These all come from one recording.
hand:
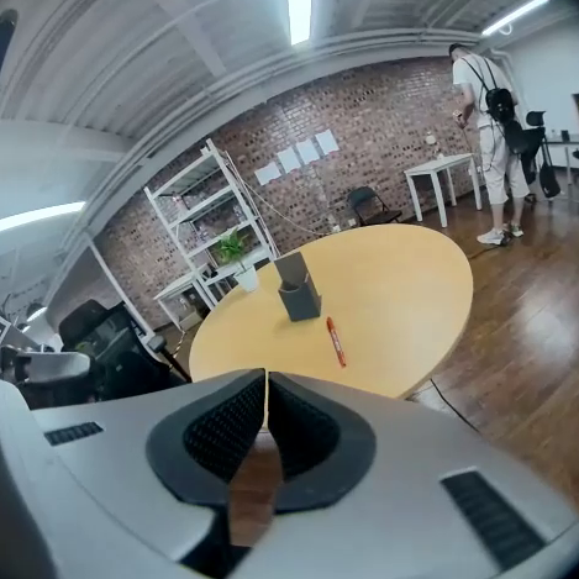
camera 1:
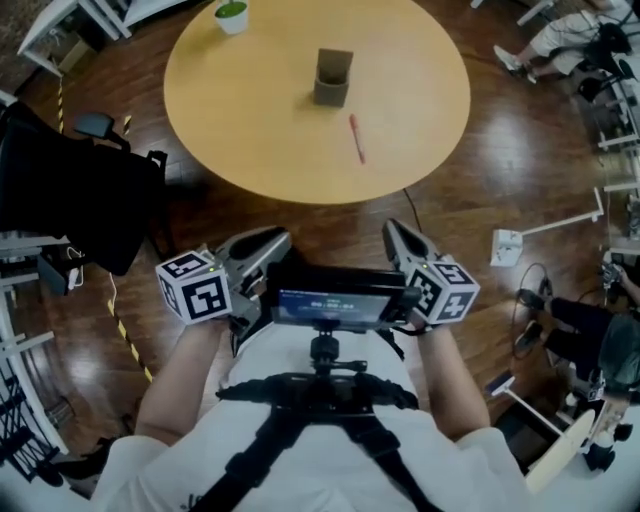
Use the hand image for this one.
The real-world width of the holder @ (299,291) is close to 3.6 inches.
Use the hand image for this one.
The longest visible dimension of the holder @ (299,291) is 7.0 inches.
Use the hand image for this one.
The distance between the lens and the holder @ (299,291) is 17.9 inches.
